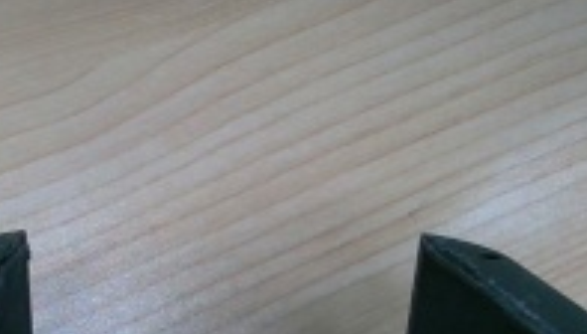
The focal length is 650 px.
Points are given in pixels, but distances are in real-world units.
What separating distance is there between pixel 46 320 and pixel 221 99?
0.217 ft

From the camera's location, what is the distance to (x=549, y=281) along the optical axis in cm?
13.1

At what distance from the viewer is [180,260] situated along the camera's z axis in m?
0.124

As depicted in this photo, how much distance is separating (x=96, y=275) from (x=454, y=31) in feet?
0.355

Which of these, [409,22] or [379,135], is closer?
[379,135]

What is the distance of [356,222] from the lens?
134 mm

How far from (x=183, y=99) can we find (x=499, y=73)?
74 mm

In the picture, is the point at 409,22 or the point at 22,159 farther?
the point at 409,22

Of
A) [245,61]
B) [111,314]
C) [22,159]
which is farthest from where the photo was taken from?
[245,61]

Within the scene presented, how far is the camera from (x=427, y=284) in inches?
3.65

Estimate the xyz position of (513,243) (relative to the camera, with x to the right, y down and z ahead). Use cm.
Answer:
(4.2, 1.5, 13.5)

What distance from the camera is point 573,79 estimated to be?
0.168 meters

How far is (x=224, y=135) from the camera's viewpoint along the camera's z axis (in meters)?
0.146

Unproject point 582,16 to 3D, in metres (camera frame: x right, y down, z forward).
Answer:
(0.069, -0.036, 0.183)

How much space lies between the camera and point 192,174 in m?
0.138

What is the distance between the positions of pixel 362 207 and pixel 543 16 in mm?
79

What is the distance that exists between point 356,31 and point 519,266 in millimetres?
97

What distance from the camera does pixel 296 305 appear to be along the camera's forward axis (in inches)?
4.74

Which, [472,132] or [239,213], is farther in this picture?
[472,132]

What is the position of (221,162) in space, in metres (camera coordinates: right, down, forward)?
(-0.016, -0.001, 0.141)

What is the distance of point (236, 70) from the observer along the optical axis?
0.159 metres

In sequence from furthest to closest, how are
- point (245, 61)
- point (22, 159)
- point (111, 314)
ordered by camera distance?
point (245, 61) → point (22, 159) → point (111, 314)

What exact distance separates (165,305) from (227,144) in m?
0.042
